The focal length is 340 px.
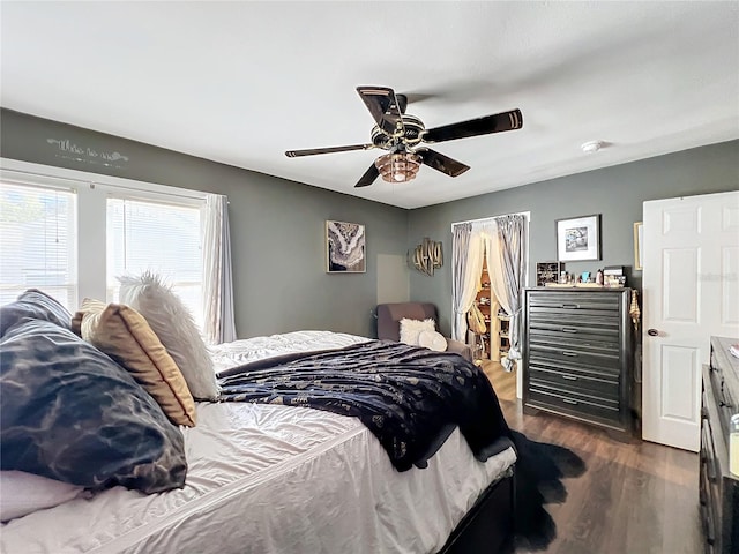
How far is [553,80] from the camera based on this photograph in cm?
191

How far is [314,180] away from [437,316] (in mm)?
2527

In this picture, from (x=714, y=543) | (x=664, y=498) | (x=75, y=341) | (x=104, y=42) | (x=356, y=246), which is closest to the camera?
(x=75, y=341)

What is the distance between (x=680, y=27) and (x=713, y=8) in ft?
0.36

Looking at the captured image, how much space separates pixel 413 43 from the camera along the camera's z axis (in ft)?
5.29

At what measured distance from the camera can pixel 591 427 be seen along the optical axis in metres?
3.12

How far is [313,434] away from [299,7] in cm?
167

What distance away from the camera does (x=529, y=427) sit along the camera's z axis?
10.3ft

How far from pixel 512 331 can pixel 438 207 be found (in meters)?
2.00

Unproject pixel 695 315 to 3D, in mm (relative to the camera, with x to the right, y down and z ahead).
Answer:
(2632, 312, 2715)

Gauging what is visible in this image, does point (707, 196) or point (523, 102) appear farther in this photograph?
point (707, 196)

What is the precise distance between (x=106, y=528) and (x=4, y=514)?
0.19m

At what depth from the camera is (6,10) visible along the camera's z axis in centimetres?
140

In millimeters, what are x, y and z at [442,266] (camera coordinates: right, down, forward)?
(1049, -157, 4816)

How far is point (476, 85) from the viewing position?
1974mm

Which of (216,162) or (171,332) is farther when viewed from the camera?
(216,162)

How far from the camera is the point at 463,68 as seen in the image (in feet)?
5.95

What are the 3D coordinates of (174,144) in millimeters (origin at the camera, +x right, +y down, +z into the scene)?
(-1629, -1107, 2818)

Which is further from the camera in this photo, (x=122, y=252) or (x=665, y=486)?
(x=122, y=252)

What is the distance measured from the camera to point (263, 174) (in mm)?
3602

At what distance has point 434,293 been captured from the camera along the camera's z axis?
493 centimetres

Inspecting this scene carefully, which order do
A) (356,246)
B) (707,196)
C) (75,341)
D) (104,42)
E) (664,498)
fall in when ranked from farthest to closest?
1. (356,246)
2. (707,196)
3. (664,498)
4. (104,42)
5. (75,341)

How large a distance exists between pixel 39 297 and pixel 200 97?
142 cm
